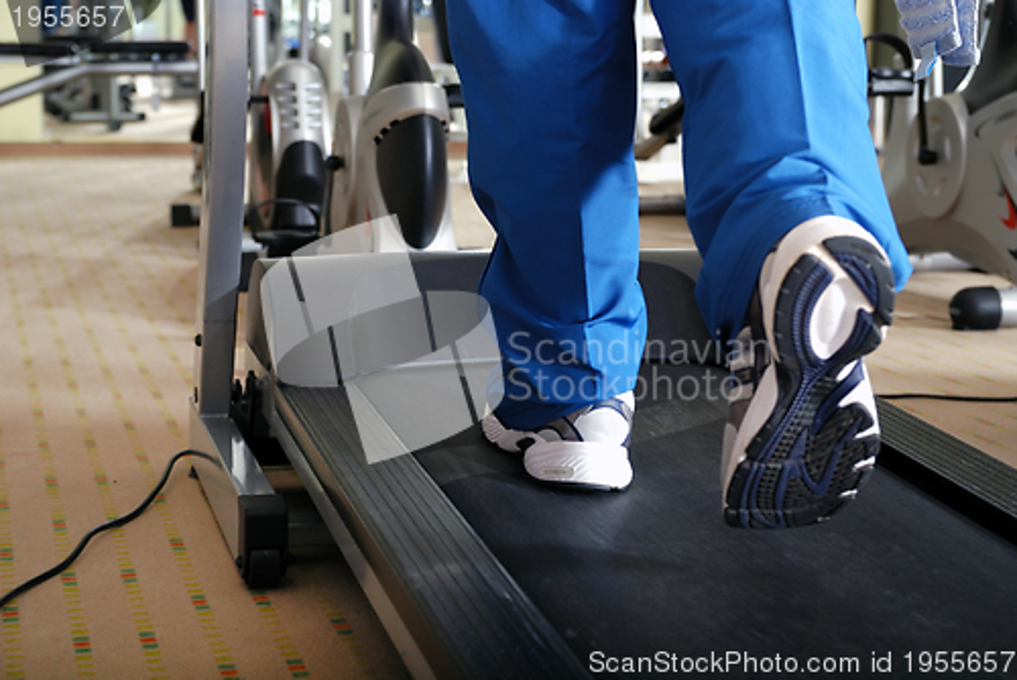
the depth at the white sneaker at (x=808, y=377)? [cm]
Depth: 137.2 centimetres.
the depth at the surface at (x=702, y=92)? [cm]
Depth: 146.3 centimetres.
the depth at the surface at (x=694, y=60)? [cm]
Depth: 146.6 centimetres.
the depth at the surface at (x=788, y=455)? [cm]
Depth: 141.2 centimetres.
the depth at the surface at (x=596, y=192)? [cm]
Depth: 175.6 centimetres.
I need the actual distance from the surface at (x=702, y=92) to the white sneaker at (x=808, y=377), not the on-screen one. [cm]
Somewhere around 27.9 centimetres.
